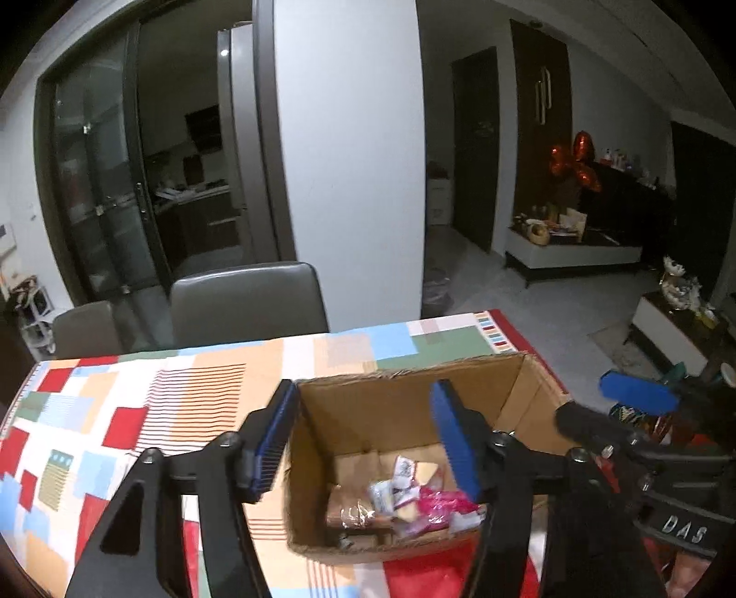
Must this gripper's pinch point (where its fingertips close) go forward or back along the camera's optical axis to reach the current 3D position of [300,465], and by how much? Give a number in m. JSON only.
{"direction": "forward", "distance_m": 0.069}

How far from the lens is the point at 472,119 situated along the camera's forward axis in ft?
7.372

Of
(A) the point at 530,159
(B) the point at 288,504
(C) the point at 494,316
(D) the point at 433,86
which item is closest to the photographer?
(B) the point at 288,504

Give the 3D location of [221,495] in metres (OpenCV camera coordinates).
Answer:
(-0.037, 0.047, 0.055)

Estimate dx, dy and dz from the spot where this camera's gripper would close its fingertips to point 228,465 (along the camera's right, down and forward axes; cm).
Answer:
(-4.0, 1.0, -6.3)

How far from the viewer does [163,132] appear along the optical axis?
87.30 inches

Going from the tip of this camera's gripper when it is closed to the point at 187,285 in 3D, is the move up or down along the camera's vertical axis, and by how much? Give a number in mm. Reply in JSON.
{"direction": "up", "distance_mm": 96}

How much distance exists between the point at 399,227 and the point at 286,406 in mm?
1221

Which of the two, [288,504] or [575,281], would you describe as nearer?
[288,504]

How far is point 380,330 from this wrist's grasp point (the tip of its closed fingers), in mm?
401

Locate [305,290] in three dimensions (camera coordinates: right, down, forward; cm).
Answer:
(-12.0, -4.6, 56.5)

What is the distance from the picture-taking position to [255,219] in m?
1.280

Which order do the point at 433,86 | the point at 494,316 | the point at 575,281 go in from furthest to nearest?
the point at 433,86
the point at 575,281
the point at 494,316

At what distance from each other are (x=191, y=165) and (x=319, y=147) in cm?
296.0

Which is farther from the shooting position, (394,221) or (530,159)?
(530,159)

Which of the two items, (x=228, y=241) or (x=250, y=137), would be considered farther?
(x=228, y=241)

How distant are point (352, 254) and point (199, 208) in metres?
2.525

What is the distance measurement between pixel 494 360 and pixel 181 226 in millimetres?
3581

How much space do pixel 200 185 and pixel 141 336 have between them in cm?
227.4

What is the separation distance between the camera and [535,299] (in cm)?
187.9

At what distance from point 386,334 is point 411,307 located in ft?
3.264

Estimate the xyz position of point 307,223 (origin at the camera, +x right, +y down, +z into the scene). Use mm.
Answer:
(-244, -386, 1162)

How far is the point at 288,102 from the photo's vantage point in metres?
0.852

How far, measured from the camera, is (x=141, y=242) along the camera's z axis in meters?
1.121

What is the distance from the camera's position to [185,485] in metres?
0.062

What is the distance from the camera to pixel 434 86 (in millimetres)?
2507

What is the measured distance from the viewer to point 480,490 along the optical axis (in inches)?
2.37
